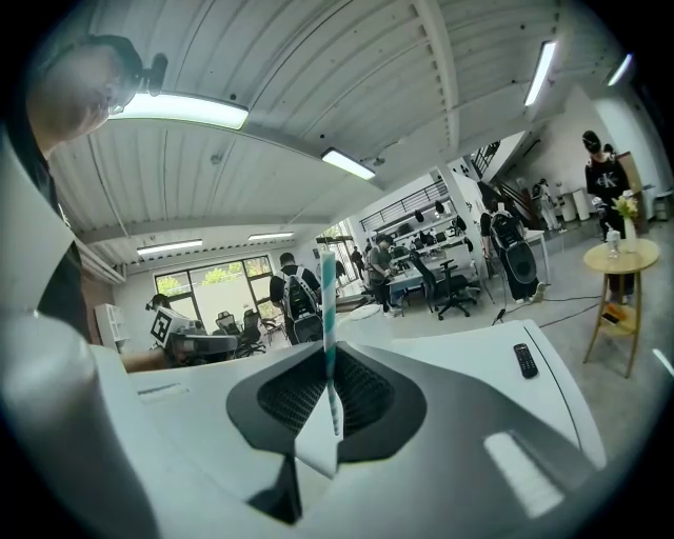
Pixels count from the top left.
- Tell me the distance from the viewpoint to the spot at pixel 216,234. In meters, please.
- 3.265 meters
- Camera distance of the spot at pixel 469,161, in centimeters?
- 546.3 centimeters
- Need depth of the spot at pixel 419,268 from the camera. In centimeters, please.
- 222.6 centimeters
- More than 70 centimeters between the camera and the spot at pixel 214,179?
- Yep
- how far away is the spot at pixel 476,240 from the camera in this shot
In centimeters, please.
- 245.5 centimeters
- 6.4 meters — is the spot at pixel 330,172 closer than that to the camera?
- Yep
